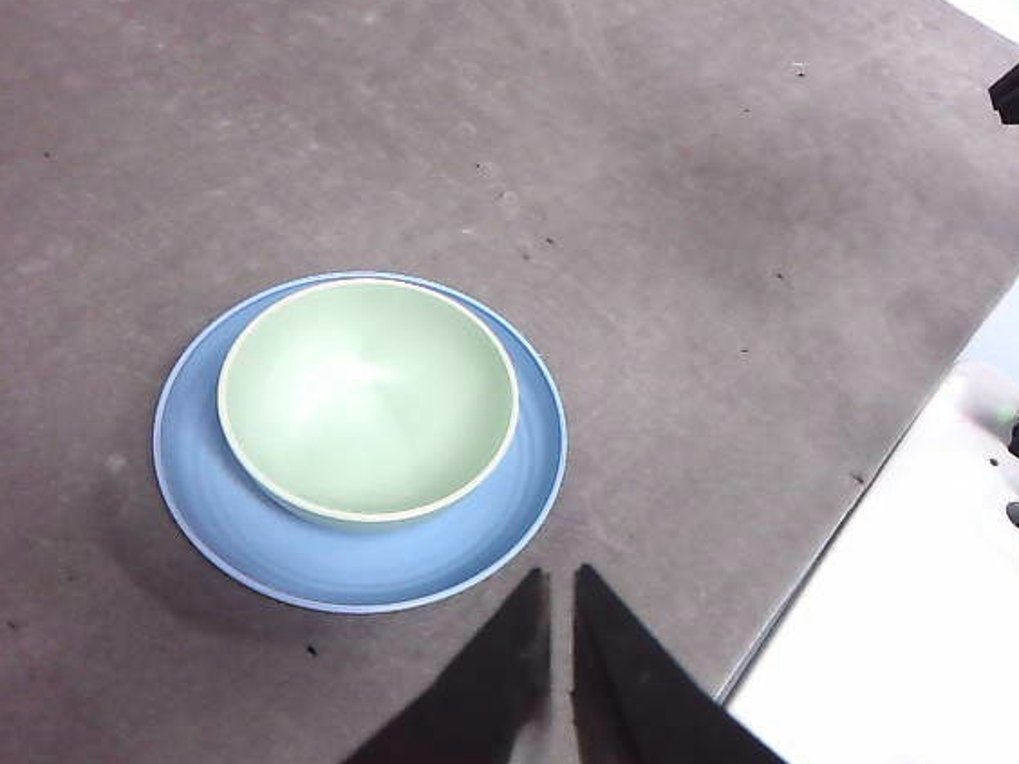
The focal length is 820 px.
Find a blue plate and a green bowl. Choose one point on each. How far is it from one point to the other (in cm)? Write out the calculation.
Blue plate: pixel (315, 566), depth: about 38.4 cm
Green bowl: pixel (365, 394), depth: about 44.7 cm
Difference across the image: about 8.1 cm
Depth difference = 44.7 - 38.4 = 6.3 cm
Straight-line distance = sqrt(difference across the image^2 + depth difference^2) = sqrt(8.1^2 + 6.3^2) = 10.3 cm
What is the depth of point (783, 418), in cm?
50.7
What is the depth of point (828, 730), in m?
0.403
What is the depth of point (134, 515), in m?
0.391
